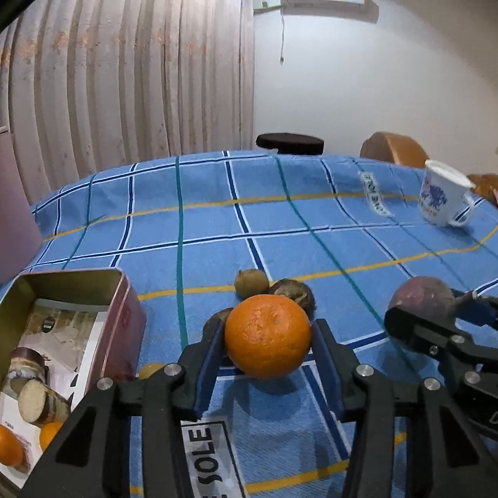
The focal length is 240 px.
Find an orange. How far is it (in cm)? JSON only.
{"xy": [267, 336], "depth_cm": 10.6}
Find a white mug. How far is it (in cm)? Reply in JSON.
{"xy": [443, 194], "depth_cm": 29.9}
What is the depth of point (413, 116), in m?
1.72
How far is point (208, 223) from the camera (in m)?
0.29
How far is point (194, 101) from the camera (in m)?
1.31
